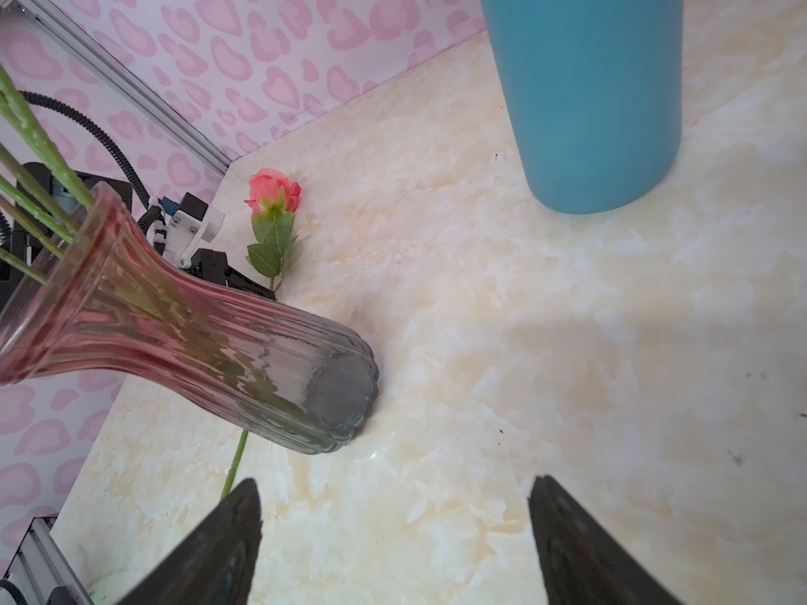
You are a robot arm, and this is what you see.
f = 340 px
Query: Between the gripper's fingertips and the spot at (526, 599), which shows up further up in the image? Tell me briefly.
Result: In the image, the gripper's fingertips appear further up.
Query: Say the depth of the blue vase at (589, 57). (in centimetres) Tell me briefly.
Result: 16.4 cm from the camera.
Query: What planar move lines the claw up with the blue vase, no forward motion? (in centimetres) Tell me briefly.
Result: About 9.8 cm right and 11.4 cm up.
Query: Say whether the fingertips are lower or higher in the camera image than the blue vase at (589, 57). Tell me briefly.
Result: The fingertips are lower in the camera image.
